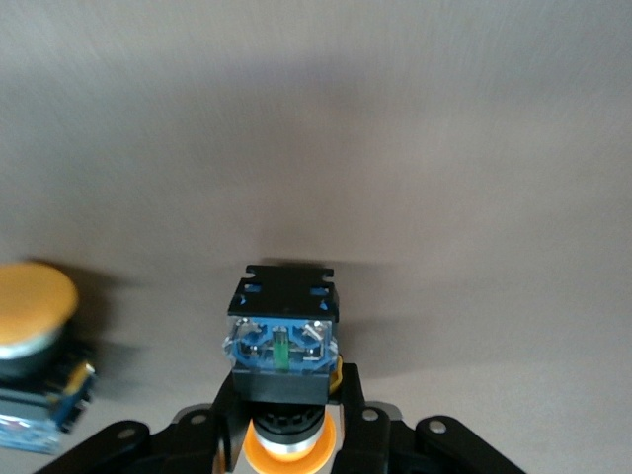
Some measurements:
[request] So how far away from us is the point at (594, 61) in this picture? A rough figure will do.
[reply] About 109 mm.
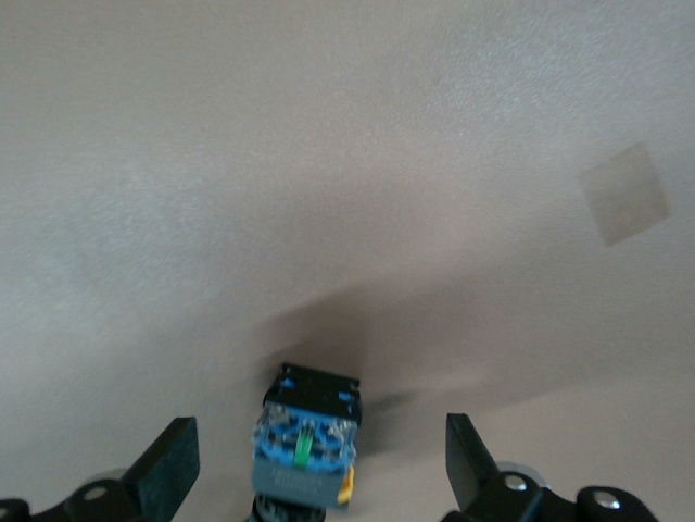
[request] So how far away from us is the green-capped button at (305, 448) in this picture? A rough figure will do.
[reply] About 147 mm.
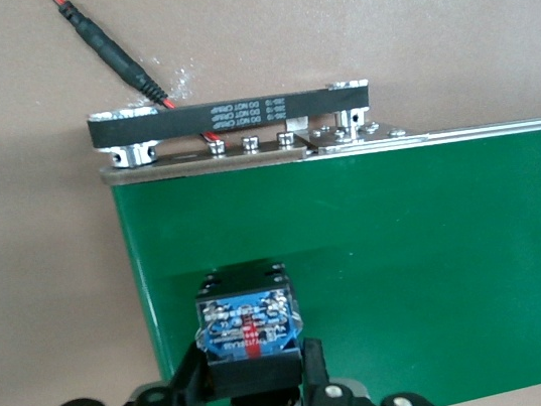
[request] So how far away from us is the point at (110, 348) in this picture? A rough figure will do.
[reply] About 247 mm.
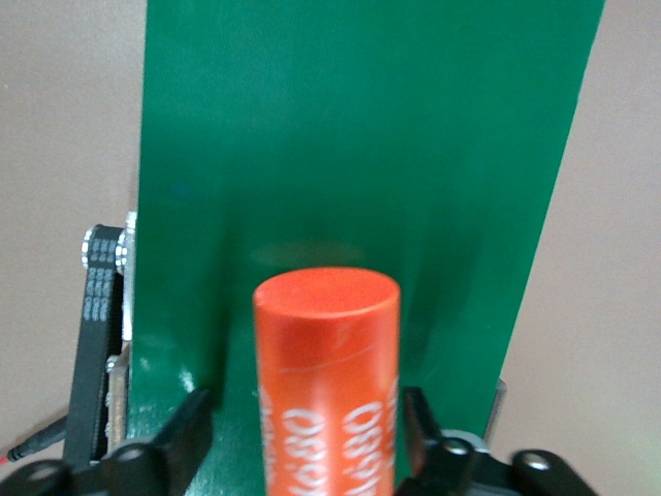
[request] So how far away from us is the point at (273, 347) in this picture? A rough figure will do.
[reply] About 114 mm.
